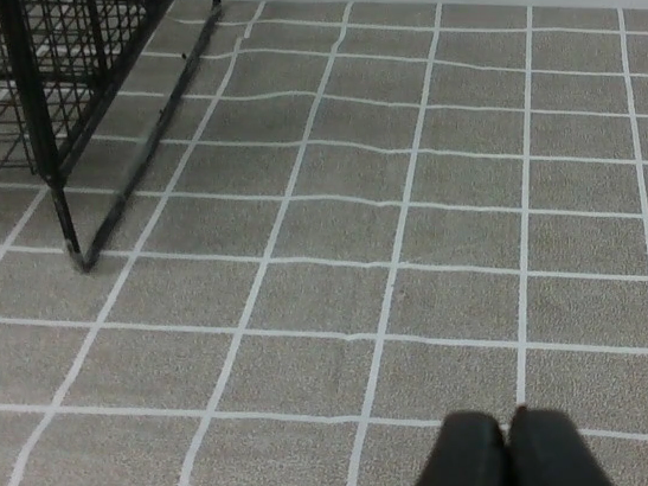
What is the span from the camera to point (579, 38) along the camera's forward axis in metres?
0.535

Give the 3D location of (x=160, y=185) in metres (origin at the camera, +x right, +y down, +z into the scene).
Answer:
(-0.066, -0.024, 0.455)

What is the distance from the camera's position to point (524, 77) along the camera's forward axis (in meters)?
0.508

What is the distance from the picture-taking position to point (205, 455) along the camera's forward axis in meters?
0.337

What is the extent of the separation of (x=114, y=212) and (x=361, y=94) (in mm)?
133

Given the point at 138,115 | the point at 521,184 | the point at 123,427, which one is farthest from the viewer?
the point at 138,115

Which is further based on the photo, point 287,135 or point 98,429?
point 287,135

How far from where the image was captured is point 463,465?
10.0 centimetres

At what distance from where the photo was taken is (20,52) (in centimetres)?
35.2

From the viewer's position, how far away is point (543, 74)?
0.509 meters

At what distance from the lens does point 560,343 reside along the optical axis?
1.187 feet

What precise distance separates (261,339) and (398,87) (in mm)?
179

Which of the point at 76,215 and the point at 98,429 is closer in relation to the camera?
the point at 98,429

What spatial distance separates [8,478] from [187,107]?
0.215 metres

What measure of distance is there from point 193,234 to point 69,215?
49 mm

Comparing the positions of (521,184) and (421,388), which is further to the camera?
(521,184)

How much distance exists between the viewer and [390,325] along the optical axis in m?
0.377

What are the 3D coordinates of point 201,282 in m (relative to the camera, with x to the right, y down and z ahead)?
(-0.044, 0.014, 0.403)

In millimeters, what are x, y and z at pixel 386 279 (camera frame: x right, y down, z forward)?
(23, 13, 398)

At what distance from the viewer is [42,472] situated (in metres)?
0.338

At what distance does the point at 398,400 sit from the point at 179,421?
6.9 cm

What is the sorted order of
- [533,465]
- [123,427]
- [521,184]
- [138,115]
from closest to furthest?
1. [533,465]
2. [123,427]
3. [521,184]
4. [138,115]

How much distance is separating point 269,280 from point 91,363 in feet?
0.223
